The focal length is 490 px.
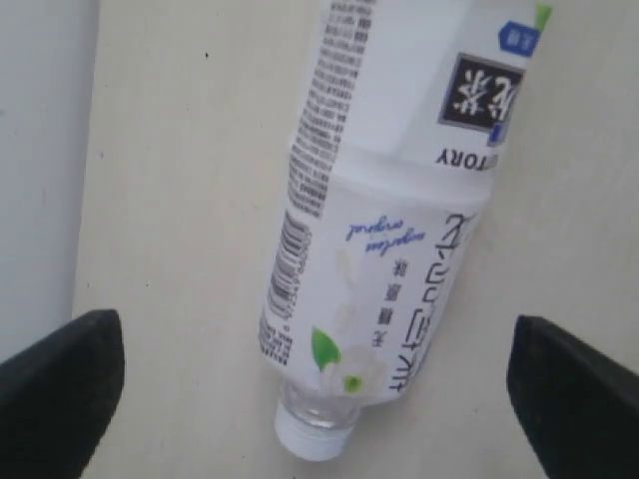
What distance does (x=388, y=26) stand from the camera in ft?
0.379

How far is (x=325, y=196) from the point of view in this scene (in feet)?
0.429

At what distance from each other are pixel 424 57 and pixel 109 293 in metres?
0.238

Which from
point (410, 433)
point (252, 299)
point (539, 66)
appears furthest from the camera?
point (252, 299)

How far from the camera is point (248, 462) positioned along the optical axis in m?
0.252

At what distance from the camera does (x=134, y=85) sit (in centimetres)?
24.8

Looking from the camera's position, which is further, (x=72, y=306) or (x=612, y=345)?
(x=72, y=306)

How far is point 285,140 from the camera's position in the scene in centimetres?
20.9

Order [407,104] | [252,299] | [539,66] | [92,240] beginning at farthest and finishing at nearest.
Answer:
[92,240], [252,299], [539,66], [407,104]

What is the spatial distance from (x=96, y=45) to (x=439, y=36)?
0.213 metres

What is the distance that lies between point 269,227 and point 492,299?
3.88 inches

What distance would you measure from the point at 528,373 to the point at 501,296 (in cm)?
6.7

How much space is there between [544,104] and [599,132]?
0.060 ft

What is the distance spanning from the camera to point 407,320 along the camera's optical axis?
140 millimetres

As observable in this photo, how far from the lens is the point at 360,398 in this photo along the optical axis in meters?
0.146

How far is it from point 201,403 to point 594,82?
0.757ft

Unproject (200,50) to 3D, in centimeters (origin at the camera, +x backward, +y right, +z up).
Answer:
(-22.4, -5.3, 7.6)

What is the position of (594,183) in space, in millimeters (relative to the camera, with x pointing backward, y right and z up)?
(-155, 87, 11)

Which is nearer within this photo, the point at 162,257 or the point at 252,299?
the point at 252,299

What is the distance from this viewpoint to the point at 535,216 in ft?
0.542

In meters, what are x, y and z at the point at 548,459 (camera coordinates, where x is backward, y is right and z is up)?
(-0.103, 0.048, -0.050)

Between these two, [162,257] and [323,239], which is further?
[162,257]

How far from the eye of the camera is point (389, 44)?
11.6 cm
